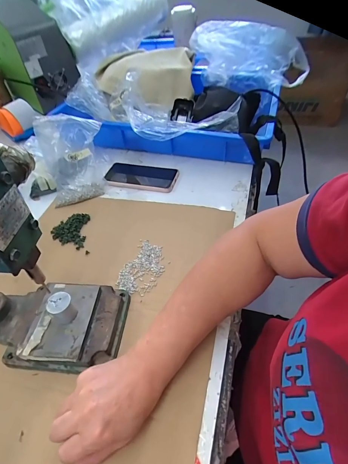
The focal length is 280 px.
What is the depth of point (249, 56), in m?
0.690
